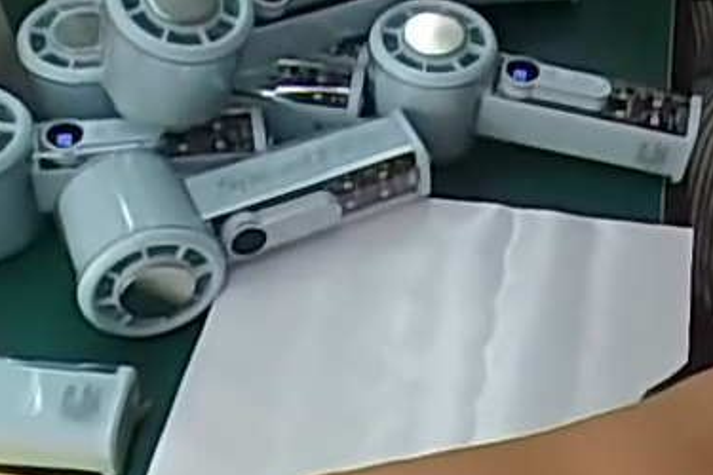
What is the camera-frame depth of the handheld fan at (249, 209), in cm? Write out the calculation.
Edge pixels: (68, 253), (431, 179)
Real size parallel to the image plane: about 15.8 cm
Apparent size = sqrt((431 - 68)^2 + (253 - 179)^2) = 370 px
Focal length: about 1160 px
Depth = focal length * real size / apparent size = 1160 * 15.8 / 370 = 49.5 cm
